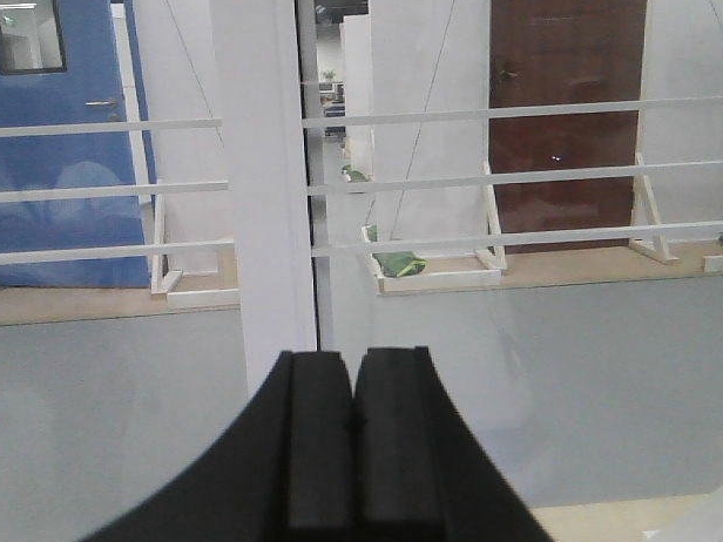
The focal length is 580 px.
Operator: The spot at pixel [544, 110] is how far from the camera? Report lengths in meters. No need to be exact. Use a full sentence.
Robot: The spot at pixel [544, 110] is at a depth of 0.58 m.
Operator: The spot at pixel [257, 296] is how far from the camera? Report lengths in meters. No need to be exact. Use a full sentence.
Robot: The spot at pixel [257, 296] is at a depth of 0.61 m.
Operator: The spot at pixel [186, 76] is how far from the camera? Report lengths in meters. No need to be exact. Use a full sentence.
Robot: The spot at pixel [186, 76] is at a depth of 0.56 m.
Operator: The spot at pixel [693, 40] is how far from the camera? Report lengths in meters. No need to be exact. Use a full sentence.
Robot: The spot at pixel [693, 40] is at a depth of 0.57 m.
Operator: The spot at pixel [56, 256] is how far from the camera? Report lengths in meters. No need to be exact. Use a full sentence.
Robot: The spot at pixel [56, 256] is at a depth of 0.60 m.
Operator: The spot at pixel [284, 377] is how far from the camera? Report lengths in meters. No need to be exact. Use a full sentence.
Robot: The spot at pixel [284, 377] is at a depth of 0.10 m.
